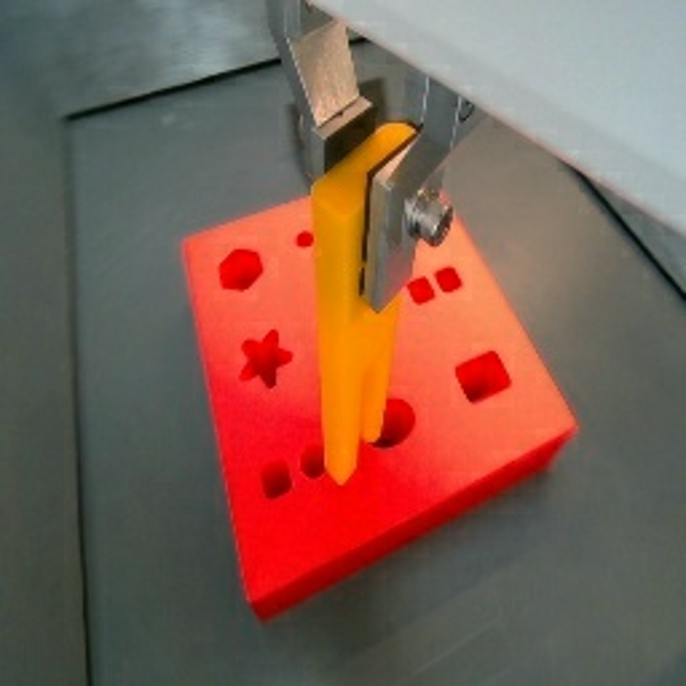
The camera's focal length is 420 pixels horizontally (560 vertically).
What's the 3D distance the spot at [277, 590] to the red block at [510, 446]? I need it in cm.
Estimated: 16.3 centimeters.
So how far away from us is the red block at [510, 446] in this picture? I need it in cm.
The depth is 27.6 centimeters.
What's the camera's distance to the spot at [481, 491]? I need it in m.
The camera is 0.284 meters from the spot at [481, 491].
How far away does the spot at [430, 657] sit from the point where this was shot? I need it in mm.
265 millimeters, roughly.
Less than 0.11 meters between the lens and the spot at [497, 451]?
no
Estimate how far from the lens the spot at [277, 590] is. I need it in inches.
Close to 9.5 inches.
